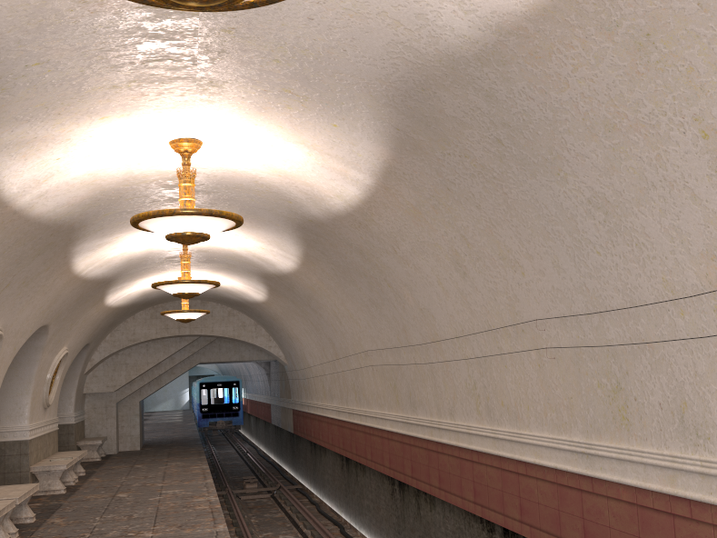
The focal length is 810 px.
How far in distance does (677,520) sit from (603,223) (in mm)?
1888

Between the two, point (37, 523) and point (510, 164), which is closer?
point (510, 164)

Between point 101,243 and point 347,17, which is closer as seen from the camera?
point 347,17

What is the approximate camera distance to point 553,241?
18.3ft

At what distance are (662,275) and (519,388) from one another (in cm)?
269

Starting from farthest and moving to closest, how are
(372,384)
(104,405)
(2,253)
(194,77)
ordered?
(104,405) > (372,384) > (2,253) > (194,77)

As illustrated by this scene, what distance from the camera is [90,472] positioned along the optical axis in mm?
17564

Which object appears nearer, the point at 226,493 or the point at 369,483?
the point at 369,483

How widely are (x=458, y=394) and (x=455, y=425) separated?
39 centimetres

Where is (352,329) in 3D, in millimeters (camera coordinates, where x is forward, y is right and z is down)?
(12675, -99, 953)

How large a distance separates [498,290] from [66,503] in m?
9.07

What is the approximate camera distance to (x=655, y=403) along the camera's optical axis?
5.06 meters

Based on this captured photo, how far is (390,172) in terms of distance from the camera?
685cm

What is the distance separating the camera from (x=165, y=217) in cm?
698

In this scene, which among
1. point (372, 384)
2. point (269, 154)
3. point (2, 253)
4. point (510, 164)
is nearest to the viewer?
point (510, 164)

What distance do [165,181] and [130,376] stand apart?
1403 cm

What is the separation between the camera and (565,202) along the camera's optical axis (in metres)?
5.15

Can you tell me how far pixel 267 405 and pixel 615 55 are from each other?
26381 millimetres

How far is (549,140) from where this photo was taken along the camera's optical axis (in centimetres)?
482

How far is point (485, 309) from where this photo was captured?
288 inches

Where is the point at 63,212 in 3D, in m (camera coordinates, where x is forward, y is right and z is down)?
(8.57, -3.12, -0.60)

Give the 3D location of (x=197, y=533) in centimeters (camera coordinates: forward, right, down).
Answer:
(969, -194, 320)

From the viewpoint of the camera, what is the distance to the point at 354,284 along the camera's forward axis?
1086cm
